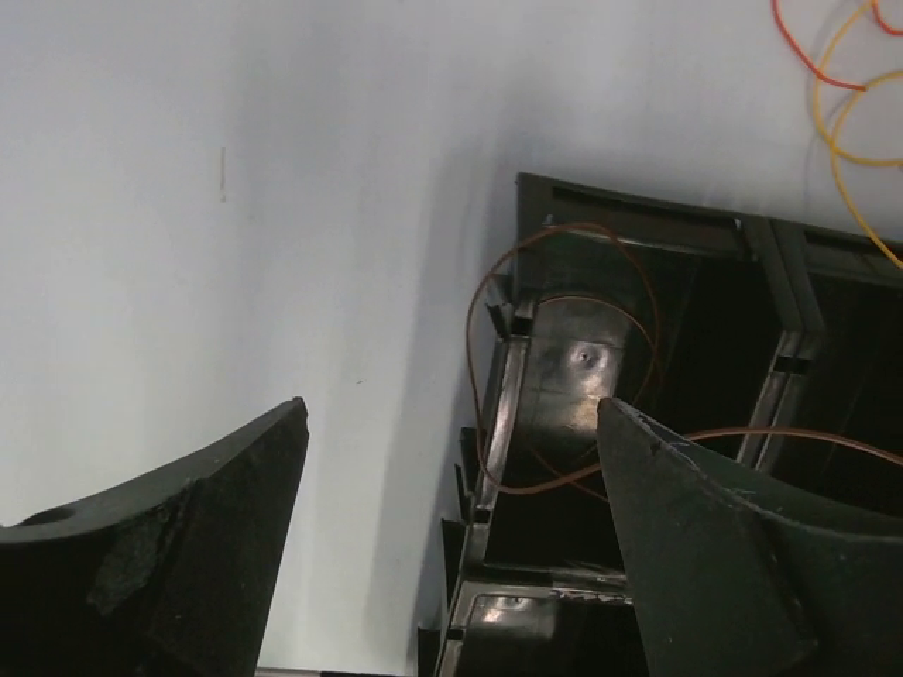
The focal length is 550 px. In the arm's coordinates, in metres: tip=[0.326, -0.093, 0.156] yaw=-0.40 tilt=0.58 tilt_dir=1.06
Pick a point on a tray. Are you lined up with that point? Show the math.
Tray: pixel (628, 209)
Going straight down, the gripper lands at: (432, 293)
Error right in the picture: about 0.088 m
Error up in the picture: about 0.045 m
Picture right, in the arm's axes = (cos(yaw), sin(yaw)) = (cos(-0.40), sin(-0.40)) = (0.921, -0.389)
Picture up, in the arm's axes = (-sin(yaw), cos(yaw)) = (0.389, 0.921)
Move = error right * picture right + error up * picture up = 0.088 * (0.921, -0.389) + 0.045 * (0.389, 0.921) = (0.099, 0.007) m
Goal = tip + move = (0.326, -0.093) + (0.099, 0.007) = (0.425, -0.086) m
Distance to move = sqrt(0.099^2 + 0.007^2) = 0.099 m
Lined up (within 0.02 m)? 0.099 >= 0.02, so no
